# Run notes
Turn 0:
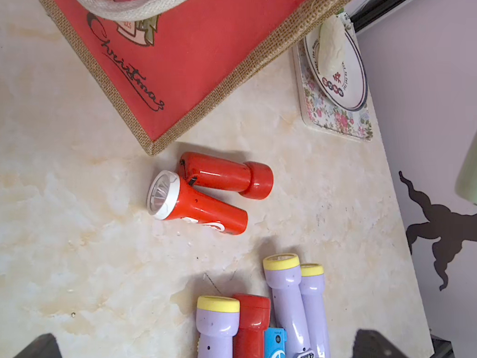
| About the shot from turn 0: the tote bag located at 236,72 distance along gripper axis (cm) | 17.6 |
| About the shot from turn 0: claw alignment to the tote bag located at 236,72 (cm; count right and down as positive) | [2.4, -5.1] |
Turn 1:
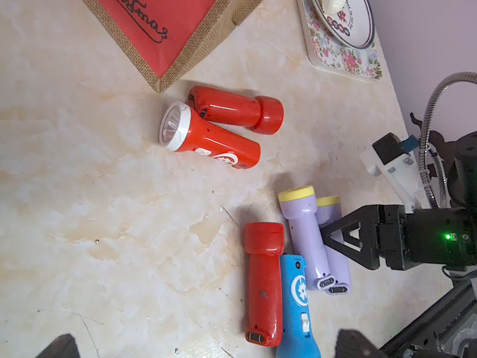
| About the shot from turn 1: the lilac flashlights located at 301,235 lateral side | right |
